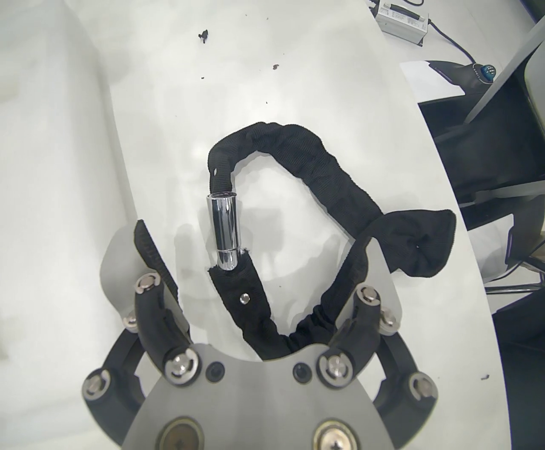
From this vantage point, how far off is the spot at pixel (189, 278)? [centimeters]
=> around 15.7 cm
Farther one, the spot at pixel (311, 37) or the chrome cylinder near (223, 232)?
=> the spot at pixel (311, 37)
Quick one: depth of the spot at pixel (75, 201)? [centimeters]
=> around 13.2 cm
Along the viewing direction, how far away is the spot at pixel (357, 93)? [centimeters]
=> around 18.7 cm
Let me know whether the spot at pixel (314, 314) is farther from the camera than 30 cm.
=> no
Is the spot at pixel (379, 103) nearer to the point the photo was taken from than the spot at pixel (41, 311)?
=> no
